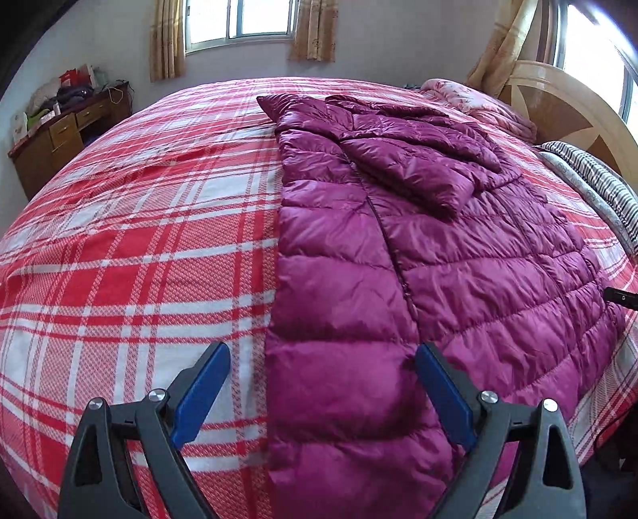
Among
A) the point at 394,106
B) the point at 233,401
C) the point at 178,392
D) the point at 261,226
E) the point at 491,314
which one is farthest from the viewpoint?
the point at 394,106

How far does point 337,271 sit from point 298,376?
2.17 inches

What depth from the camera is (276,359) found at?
97 millimetres

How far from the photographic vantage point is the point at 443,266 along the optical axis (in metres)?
0.137

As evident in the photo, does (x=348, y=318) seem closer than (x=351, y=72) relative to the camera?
Yes

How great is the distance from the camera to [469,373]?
0.093m

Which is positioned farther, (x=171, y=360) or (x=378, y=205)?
(x=378, y=205)

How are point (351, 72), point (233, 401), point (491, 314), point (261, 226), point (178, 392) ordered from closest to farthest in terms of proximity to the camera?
point (178, 392) → point (233, 401) → point (491, 314) → point (261, 226) → point (351, 72)

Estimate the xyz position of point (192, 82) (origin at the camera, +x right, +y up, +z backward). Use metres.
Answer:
(-1.105, 1.583, -1.551)

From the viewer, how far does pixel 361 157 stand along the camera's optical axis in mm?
208

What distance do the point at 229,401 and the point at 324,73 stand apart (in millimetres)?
2331

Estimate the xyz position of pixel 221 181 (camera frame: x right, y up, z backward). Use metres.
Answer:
(-0.090, 0.073, -0.208)

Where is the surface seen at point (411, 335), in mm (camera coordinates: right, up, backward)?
(44, -36, -108)

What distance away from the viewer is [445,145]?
0.264 metres

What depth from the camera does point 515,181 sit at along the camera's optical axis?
0.260 m

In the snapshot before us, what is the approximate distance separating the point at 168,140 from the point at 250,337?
1.203ft

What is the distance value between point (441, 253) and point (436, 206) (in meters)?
0.049

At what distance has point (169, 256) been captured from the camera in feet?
0.467

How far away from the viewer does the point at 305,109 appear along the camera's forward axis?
27.8 centimetres

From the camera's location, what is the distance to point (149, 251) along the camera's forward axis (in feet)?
0.470

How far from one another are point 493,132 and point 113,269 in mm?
1014

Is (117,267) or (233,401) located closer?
(233,401)

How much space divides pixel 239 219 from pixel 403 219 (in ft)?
0.381
